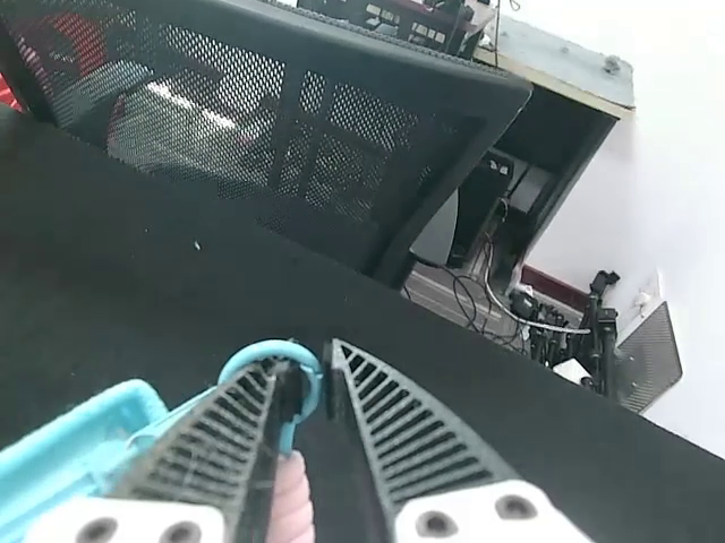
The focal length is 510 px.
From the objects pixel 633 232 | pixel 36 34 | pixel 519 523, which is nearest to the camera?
pixel 519 523

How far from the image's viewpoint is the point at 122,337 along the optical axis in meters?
0.342

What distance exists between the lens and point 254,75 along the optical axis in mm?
398

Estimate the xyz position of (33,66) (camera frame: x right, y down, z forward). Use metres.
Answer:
(-0.293, -0.181, 0.466)

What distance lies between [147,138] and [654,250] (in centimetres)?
111.1

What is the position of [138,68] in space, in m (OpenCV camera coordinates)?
(-0.181, -0.164, 0.429)

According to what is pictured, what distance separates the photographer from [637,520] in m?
0.339

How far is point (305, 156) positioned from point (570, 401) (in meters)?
0.293

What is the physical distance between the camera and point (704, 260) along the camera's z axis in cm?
101.9

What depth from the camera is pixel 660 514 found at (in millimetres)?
347

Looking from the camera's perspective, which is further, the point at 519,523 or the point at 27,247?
the point at 27,247

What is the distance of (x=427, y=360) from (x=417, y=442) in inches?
11.99

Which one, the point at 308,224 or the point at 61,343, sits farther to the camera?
the point at 308,224

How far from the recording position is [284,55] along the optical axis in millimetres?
367

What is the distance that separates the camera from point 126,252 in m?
0.396

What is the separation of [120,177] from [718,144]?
109.1 centimetres

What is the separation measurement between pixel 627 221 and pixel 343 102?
1036mm

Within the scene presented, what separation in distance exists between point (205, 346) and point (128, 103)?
0.249m

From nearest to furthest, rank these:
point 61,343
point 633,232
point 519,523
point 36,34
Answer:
point 519,523
point 61,343
point 36,34
point 633,232

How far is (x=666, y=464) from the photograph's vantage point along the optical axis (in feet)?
1.246

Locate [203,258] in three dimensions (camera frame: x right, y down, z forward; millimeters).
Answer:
(-123, -6, 415)

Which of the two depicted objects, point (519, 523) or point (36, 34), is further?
point (36, 34)

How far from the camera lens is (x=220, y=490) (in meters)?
0.082
